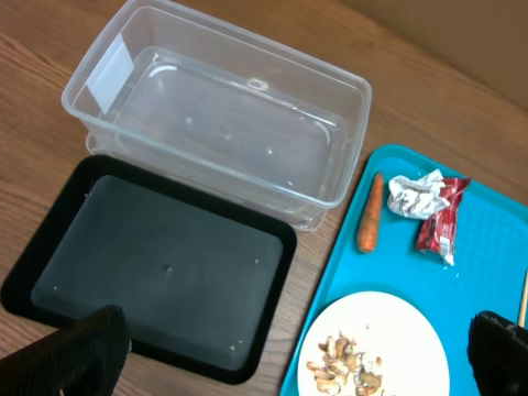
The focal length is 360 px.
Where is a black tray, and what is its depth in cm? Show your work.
Location: (146, 246)
Endpoints: (39, 227), (275, 304)
Apparent span = √((275 - 39)² + (304 - 227)²) = 248 px
Physical span ≈ 27.4 cm
Depth = focal length × physical span / apparent span = 360 × 27.4 / 248 = 39.8 cm
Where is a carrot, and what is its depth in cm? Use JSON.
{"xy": [373, 207], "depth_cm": 49.1}
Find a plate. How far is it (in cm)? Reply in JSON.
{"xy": [373, 317], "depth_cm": 45.3}
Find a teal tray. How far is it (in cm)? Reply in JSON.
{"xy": [469, 287], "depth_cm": 50.3}
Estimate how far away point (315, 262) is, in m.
0.467
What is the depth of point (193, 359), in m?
0.397
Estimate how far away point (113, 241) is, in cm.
42.0
